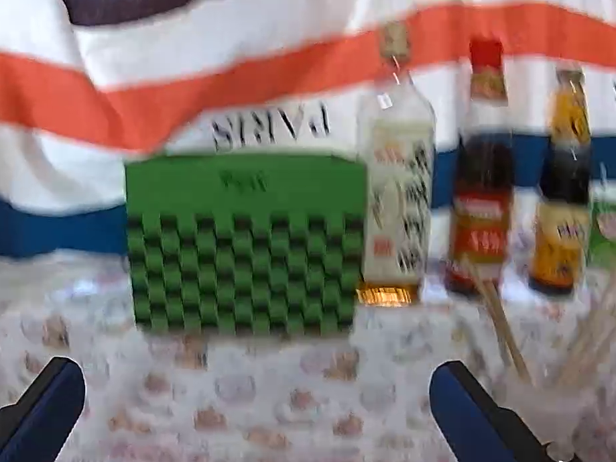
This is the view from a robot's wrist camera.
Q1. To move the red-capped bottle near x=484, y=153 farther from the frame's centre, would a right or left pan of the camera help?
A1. left

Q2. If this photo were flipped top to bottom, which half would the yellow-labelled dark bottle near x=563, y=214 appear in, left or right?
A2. right

